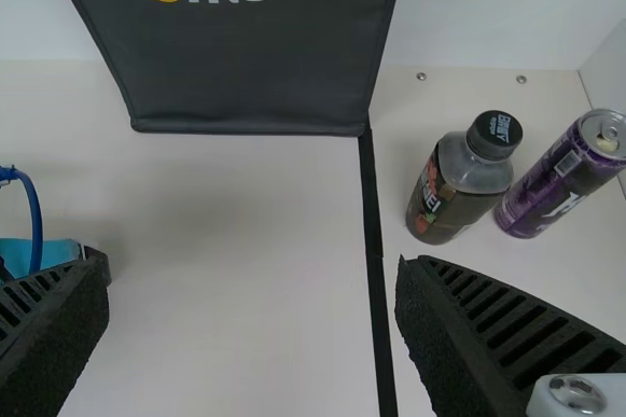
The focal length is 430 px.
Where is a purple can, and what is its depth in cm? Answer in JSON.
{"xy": [588, 155], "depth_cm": 36.1}
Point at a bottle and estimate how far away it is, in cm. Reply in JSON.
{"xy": [467, 177], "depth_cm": 37.1}
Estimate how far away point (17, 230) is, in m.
0.480
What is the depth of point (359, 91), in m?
0.489
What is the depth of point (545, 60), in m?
0.598
